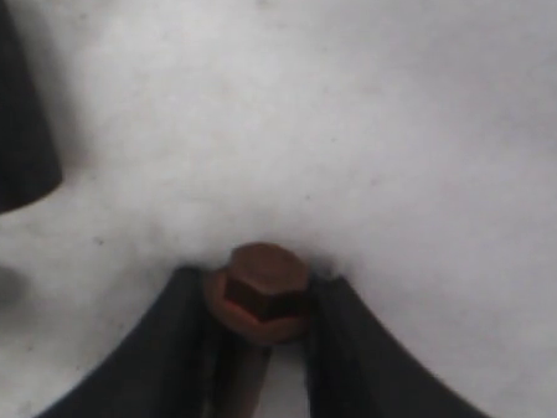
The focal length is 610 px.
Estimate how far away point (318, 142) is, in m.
0.110
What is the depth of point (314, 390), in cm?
10.7
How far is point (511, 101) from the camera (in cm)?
10.8
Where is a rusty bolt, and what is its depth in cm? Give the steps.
Position in the image: (256, 295)
Opposite edges: (205, 293), (305, 293)
Span in the image = 305 − 205 = 100 px
Actual span ≈ 1.7 cm
Distance = focal length × actual span / span in the image = 610 × 1.7 / 100 = 10.4 cm
